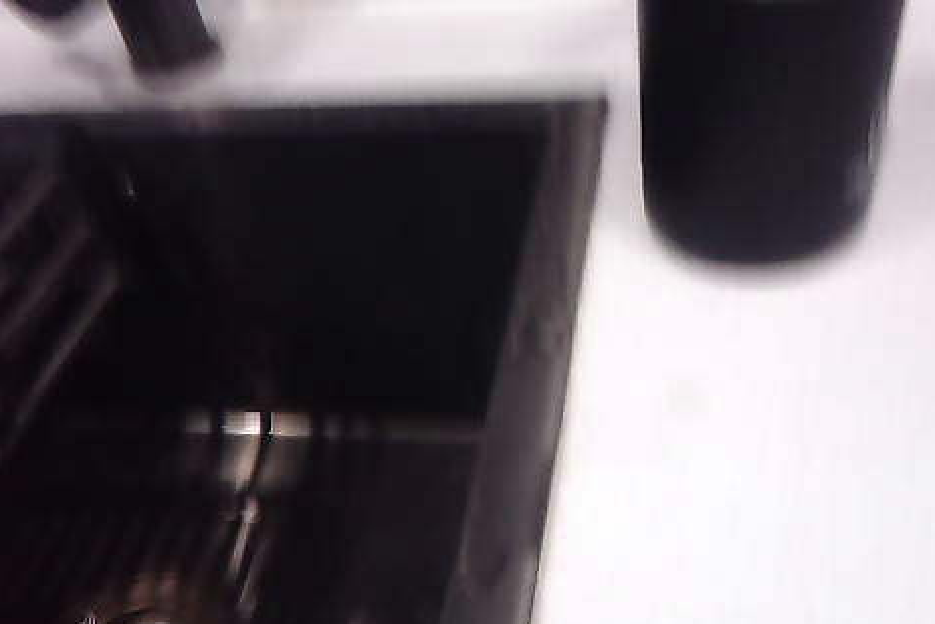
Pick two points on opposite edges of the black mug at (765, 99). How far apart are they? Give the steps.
Physical size ≈ 7.8 cm
Endpoints: (642, 99), (886, 99)
Size in the image = 886 − 642 = 244 px
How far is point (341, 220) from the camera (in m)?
0.454
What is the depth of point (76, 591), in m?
0.512
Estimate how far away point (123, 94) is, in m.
0.467
